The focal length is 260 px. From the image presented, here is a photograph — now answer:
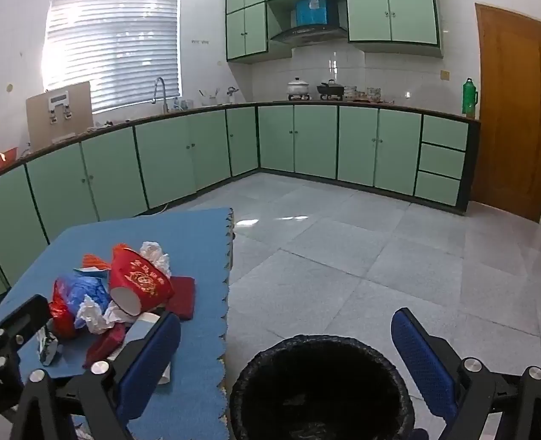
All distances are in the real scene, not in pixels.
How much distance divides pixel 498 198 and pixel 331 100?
6.112 feet

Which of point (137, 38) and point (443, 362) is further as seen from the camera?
point (137, 38)

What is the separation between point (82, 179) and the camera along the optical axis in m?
1.42

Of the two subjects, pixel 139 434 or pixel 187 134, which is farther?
pixel 187 134

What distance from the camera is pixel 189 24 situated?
212.8 cm

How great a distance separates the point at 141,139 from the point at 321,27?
70.83 inches

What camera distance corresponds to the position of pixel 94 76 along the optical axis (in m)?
1.61

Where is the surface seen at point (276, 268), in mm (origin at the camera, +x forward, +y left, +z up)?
(1243, -26, -235)

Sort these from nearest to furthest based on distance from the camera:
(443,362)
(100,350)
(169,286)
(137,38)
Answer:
(443,362) → (100,350) → (169,286) → (137,38)

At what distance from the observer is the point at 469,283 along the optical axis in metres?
0.99

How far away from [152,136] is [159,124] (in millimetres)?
109

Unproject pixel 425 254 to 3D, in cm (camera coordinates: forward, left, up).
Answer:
(124.3, -84.8, -18.0)

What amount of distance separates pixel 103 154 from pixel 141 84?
952 mm

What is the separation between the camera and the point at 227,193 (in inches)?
89.75

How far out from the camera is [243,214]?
6.045 ft

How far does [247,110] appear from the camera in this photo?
97.47 inches

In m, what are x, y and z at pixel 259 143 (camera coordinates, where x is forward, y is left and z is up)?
(2.705, 0.123, 0.815)

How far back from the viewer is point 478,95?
1.57m

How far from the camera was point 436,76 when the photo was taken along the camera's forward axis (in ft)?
5.81

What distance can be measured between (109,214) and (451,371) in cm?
200.9

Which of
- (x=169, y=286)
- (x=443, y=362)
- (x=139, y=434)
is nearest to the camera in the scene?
(x=443, y=362)

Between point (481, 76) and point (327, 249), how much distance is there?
2.13 meters

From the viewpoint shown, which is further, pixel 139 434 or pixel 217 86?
pixel 217 86
